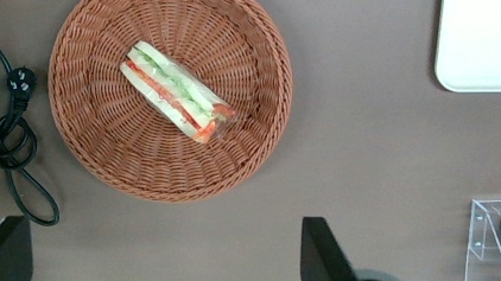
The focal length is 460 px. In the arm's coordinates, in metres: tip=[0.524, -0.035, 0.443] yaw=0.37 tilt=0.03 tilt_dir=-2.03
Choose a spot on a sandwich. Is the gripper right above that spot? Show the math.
Sandwich: pixel (176, 90)
Where the gripper would land: (200, 55)
Error right in the image ≈ -0.026 m
Error up in the image ≈ -0.028 m
Image right, in the arm's axes = (cos(yaw), sin(yaw)) = (cos(0.37), sin(0.37)) = (0.932, 0.362)
Image up, in the arm's axes = (-sin(yaw), cos(yaw)) = (-0.362, 0.932)
Move = error right * image right + error up * image up = -0.026 * (0.932, 0.362) + (-0.028) * (-0.362, 0.932) = (-0.014, -0.036) m
Goal = tip + move = (0.524, -0.035) + (-0.014, -0.036) = (0.510, -0.071) m
Distance to move = sqrt((-0.014)^2 + (-0.036)^2) = 0.039 m
Lined up (within 0.02 m)? 0.039 >= 0.02, so no
